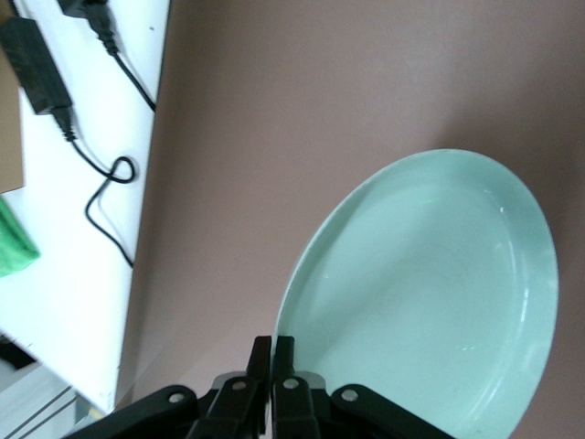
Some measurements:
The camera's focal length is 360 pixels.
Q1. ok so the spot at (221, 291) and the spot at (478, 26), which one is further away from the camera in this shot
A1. the spot at (221, 291)

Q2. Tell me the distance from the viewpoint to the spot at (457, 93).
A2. 27.7 centimetres

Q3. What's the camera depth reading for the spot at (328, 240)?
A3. 15.7 centimetres

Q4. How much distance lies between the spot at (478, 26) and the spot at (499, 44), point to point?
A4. 2.0 centimetres

